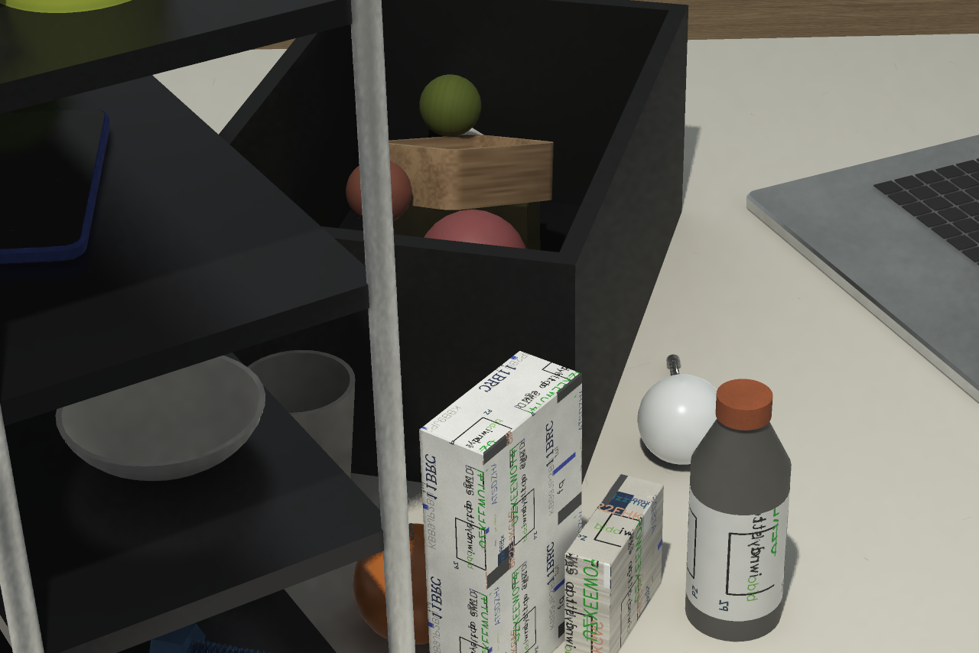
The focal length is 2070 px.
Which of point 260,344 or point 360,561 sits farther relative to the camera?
point 260,344

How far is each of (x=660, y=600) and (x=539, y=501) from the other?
142 millimetres

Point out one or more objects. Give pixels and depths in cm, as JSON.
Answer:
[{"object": "tray", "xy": [475, 170], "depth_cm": 134.6}, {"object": "bowl", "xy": [167, 421], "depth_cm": 108.4}]

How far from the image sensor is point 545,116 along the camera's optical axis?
1559 mm

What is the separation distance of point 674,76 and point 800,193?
0.170 metres

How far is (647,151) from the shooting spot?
139.0 cm

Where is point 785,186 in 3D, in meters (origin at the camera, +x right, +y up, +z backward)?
(0.228, 0.108, -1.591)

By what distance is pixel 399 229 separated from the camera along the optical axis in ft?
4.799

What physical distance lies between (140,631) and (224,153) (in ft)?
0.811

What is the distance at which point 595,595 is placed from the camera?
1124mm

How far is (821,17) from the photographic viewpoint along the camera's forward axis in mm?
4175

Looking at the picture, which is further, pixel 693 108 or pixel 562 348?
pixel 693 108

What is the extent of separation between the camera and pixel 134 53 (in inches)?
32.27

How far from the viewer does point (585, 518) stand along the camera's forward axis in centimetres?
126.2

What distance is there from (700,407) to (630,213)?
0.497 feet

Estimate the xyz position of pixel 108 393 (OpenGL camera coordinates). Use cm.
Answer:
(-20.0, -3.5, -108.8)

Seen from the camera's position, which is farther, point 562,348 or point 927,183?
point 927,183

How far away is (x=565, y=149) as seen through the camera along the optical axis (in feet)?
5.147
